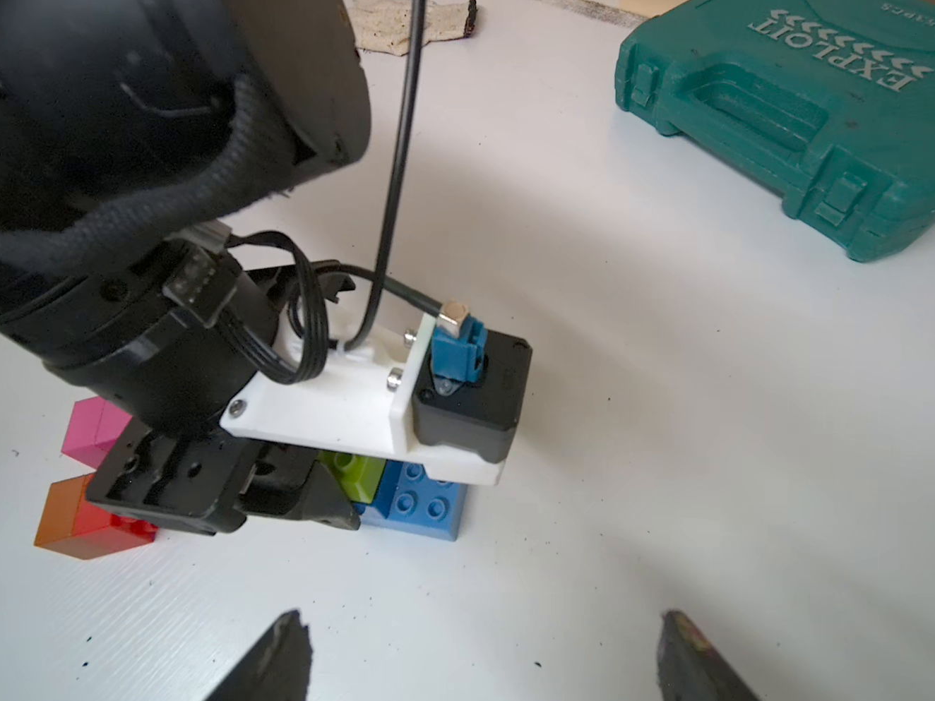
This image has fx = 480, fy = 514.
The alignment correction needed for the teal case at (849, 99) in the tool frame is 230 millimeters right and 100 millimeters up.
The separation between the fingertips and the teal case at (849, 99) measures 376 millimeters.
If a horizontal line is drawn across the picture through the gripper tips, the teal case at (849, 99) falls above it.
